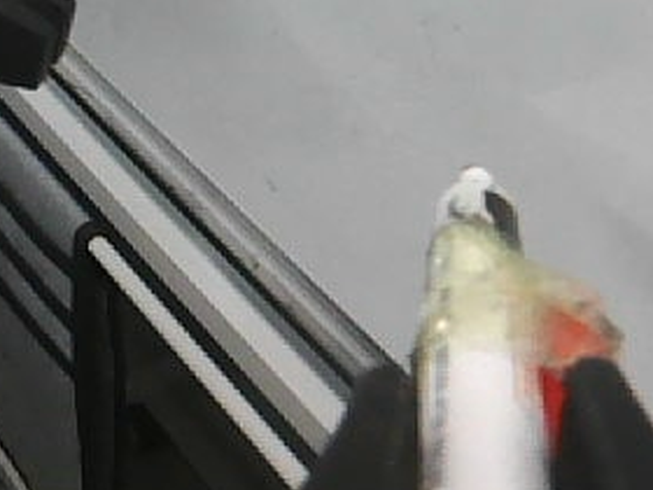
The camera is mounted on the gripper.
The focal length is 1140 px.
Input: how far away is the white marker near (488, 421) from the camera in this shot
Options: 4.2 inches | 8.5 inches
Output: 4.2 inches
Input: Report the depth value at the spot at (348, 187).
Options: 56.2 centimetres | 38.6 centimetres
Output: 38.6 centimetres
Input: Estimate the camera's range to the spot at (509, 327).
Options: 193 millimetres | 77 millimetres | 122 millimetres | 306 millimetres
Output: 122 millimetres
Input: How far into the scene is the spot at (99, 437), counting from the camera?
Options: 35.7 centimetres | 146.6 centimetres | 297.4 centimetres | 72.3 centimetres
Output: 72.3 centimetres
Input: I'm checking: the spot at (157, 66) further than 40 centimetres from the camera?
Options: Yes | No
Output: Yes
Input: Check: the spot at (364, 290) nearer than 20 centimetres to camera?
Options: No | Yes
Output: No
